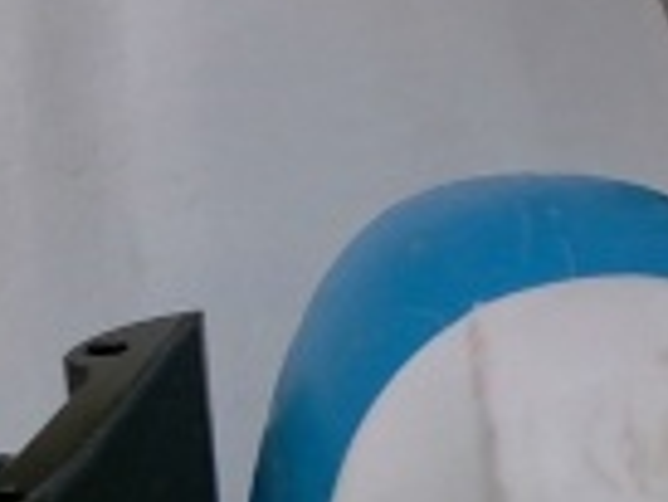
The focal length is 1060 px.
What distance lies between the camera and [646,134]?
0.28 metres

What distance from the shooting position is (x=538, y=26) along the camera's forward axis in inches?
11.99

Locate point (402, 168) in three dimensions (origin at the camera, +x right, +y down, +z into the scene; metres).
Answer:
(0.019, -0.022, 0.287)

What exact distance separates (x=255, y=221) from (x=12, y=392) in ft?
0.24

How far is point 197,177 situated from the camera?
29.0cm

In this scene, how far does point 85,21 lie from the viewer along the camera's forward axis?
12.49 inches

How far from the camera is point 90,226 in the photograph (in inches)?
11.26

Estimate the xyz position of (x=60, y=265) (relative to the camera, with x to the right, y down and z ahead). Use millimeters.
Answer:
(-69, 4, 281)

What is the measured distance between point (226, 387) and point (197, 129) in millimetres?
76

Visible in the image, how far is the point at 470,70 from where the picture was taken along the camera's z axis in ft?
0.98

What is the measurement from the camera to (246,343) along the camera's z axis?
0.874 ft

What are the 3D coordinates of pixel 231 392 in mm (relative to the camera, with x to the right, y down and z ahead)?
(-24, 35, 260)

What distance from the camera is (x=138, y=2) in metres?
0.32

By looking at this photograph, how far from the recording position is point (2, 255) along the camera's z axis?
28.4 cm
